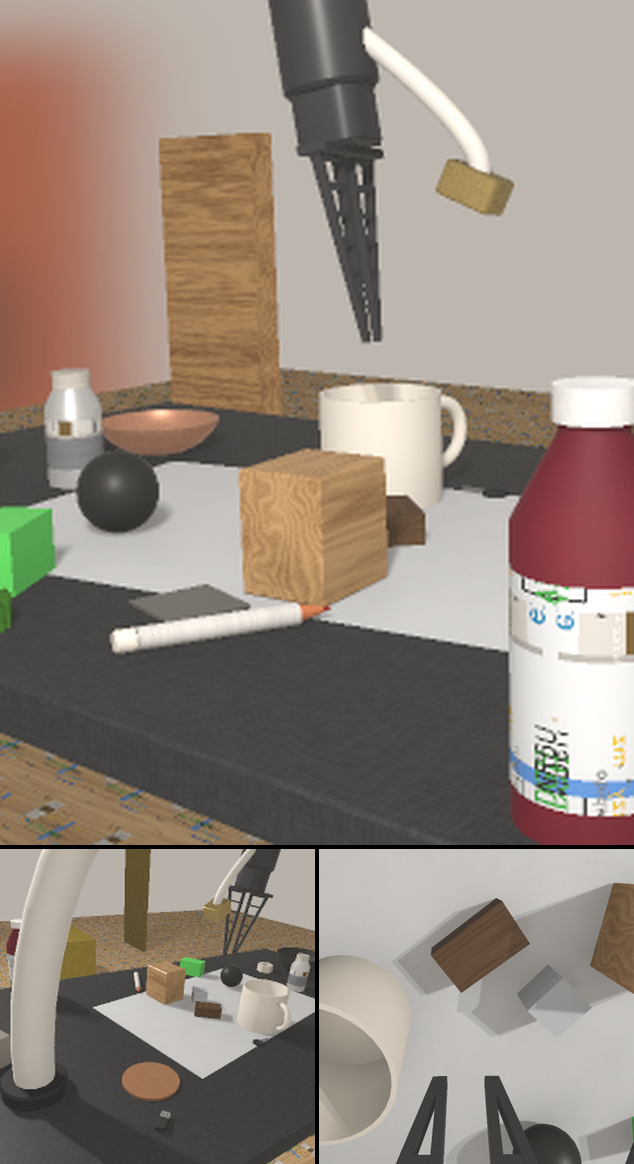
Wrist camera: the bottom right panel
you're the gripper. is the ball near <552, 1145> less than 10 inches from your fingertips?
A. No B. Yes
B. Yes
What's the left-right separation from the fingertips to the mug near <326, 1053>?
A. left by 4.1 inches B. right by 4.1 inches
A. left by 4.1 inches
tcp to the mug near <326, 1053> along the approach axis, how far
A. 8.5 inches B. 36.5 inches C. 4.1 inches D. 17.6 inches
C. 4.1 inches
